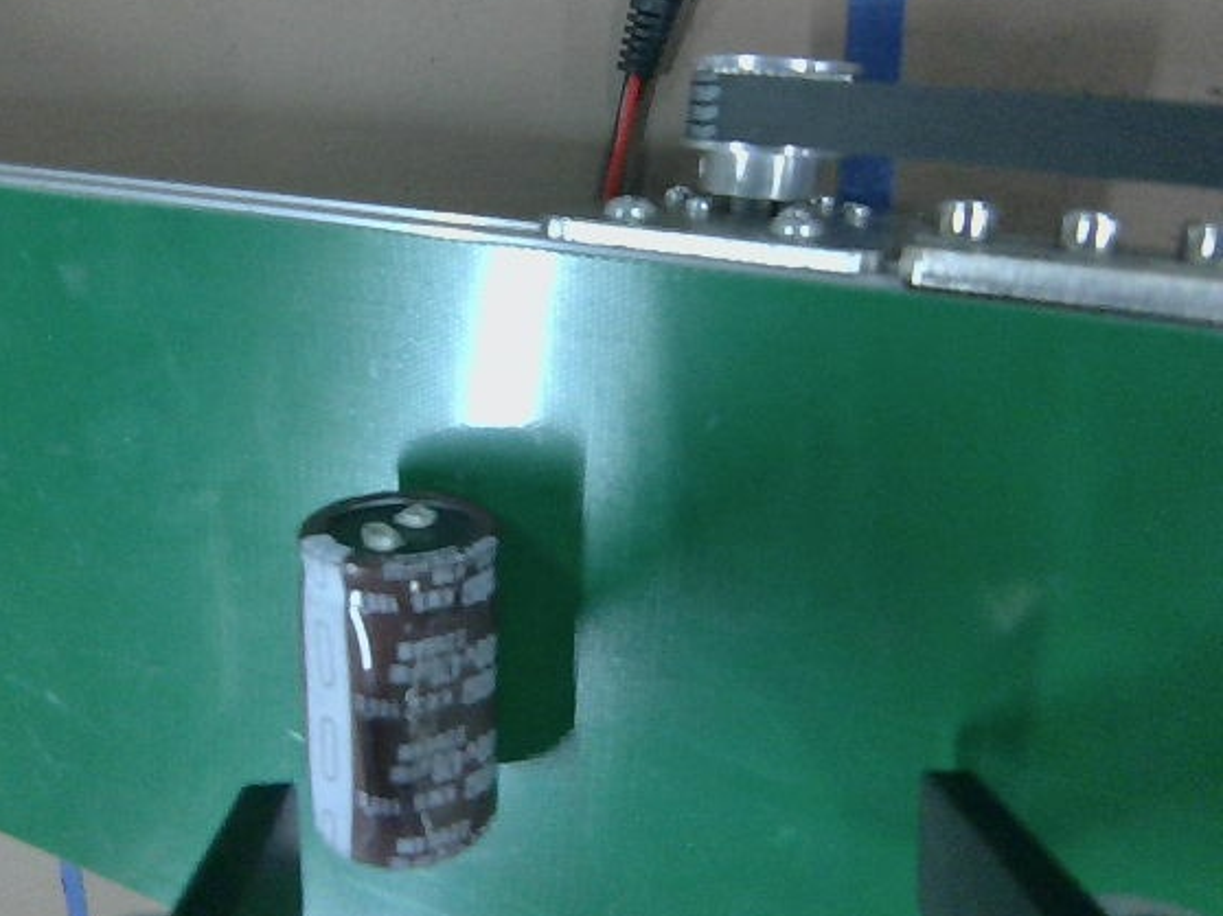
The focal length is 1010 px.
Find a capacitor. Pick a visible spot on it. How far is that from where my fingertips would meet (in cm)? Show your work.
Where the fingertips would meet: at (603, 796), depth ~ 16.0 cm
Capacitor: at (397, 564), depth ~ 14.2 cm
Ahead = object depth - fingertip depth = 14.2 - 16.0 = -1.8 cm
Right of the fingertips ~ -3.0 cm
Down from the fingertips ~ -3.9 cm
Total distance = sqrt(ahead**2 + right**2 + down**2) = sqrt((-1.8)**2 + (-3.0)**2 + (-3.9)**2) = 5.2 cm
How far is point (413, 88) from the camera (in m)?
0.225
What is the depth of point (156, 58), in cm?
24.9
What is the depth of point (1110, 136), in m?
0.128
